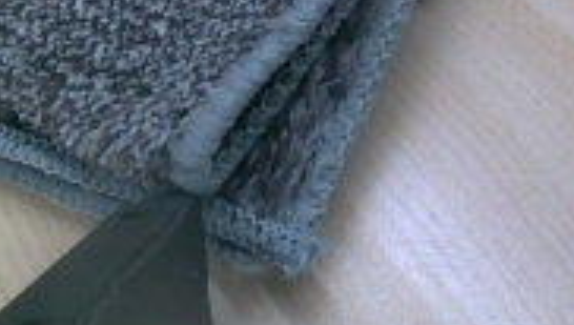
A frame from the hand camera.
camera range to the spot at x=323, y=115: 0.113 m
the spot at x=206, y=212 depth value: 0.101 m
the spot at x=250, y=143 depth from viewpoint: 0.106 m
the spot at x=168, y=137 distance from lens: 0.096 m
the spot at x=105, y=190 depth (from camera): 0.106 m
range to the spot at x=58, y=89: 0.106 m
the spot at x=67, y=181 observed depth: 0.118 m
